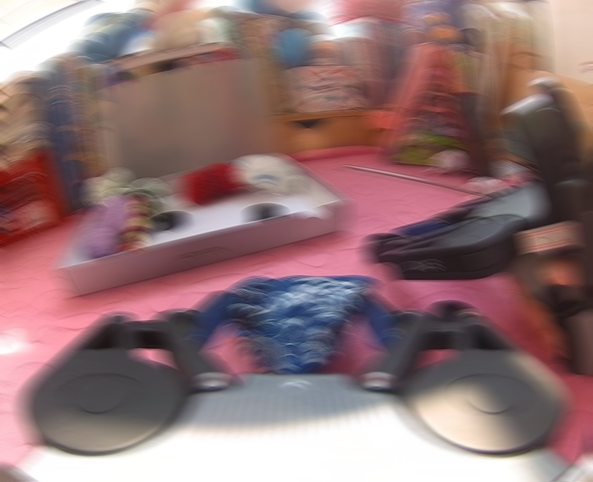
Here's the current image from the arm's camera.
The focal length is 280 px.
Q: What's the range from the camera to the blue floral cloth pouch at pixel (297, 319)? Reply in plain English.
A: The camera sees the blue floral cloth pouch at pixel (297, 319) at a depth of 12.8 centimetres.
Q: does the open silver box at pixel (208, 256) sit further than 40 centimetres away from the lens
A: no
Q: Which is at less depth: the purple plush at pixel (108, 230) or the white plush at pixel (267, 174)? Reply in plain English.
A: Looking at the purple plush at pixel (108, 230) and the white plush at pixel (267, 174), the camera sits closer to the purple plush.
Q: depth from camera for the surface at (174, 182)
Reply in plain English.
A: By my estimate, the surface at (174, 182) is 40.0 centimetres from the camera.
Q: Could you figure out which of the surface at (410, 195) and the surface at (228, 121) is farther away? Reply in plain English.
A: Measured from the camera, the farther of the surface at (410, 195) and the surface at (228, 121) is the surface at (228, 121).
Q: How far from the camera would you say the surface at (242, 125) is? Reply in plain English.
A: Relative to the camera, the surface at (242, 125) sits at a depth of 43.6 centimetres.
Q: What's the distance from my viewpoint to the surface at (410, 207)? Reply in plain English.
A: Looking through the camera, the surface at (410, 207) is about 33.2 centimetres away.
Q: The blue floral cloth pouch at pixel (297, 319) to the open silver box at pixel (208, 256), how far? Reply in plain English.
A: Taking depth into account, the blue floral cloth pouch at pixel (297, 319) and the open silver box at pixel (208, 256) are 13.7 centimetres apart.
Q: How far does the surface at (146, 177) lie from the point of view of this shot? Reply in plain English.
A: The surface at (146, 177) has a depth from the camera of 40.0 centimetres.
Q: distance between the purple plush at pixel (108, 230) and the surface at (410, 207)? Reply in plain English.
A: The estimated distance from the surface at (410, 207) to the purple plush at pixel (108, 230) is 36.3 centimetres.
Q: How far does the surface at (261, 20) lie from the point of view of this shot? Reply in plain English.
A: The camera is separated from the surface at (261, 20) by 43.4 centimetres.
